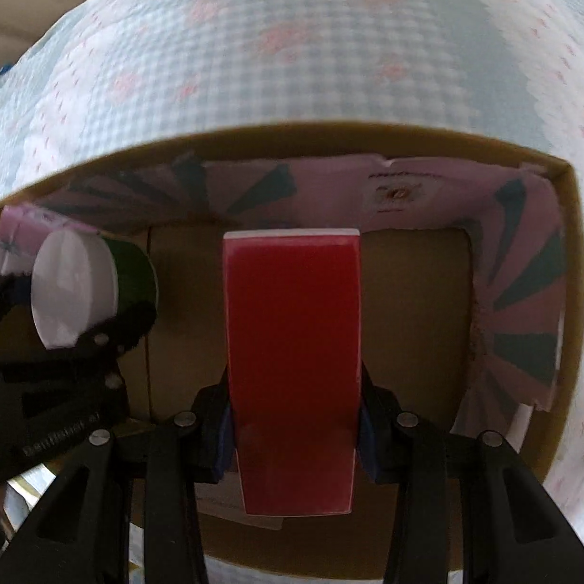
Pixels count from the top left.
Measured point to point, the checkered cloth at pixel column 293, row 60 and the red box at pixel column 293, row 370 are twenty-one centimetres apart.
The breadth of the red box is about four centimetres.
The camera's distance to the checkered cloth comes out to seventeen centimetres.
